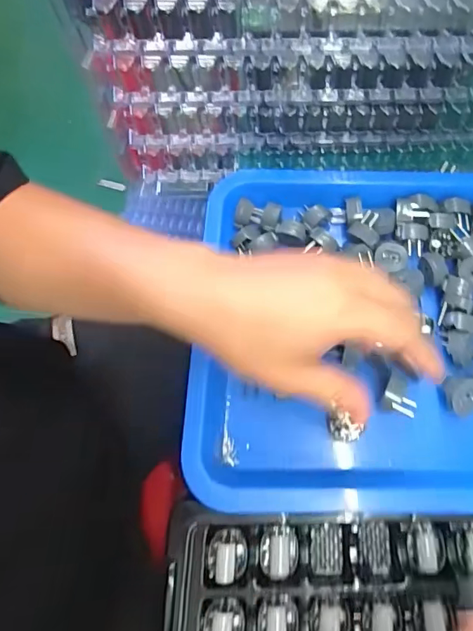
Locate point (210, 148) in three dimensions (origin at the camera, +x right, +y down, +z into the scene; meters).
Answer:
(-0.021, -0.147, 0.384)

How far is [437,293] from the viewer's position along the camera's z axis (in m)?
0.37

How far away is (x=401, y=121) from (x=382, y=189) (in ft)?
0.20

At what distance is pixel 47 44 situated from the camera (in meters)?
1.62

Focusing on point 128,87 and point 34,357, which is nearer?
point 128,87

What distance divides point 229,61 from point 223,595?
1.154 feet

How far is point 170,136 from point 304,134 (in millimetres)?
112

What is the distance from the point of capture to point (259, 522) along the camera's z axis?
0.33 metres

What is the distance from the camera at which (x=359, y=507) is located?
0.32 meters

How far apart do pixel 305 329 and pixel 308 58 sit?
19.9 cm

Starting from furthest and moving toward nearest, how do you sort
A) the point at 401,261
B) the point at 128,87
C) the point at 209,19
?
the point at 401,261 → the point at 128,87 → the point at 209,19

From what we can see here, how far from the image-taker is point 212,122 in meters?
0.37

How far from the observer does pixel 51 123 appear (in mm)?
1894

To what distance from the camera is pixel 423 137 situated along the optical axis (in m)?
0.35

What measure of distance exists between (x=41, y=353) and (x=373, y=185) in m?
0.32

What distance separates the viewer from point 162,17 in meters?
0.29

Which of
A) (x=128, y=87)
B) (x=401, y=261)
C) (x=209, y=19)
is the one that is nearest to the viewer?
(x=209, y=19)

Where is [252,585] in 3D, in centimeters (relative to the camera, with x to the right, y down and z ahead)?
(1.5, 16.0, 32.6)

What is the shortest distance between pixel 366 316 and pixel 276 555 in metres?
0.18

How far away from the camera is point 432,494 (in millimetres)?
320

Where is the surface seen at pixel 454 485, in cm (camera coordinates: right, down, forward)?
(15.0, 11.0, 32.1)

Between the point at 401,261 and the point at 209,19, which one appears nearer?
the point at 209,19

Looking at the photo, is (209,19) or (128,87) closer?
(209,19)
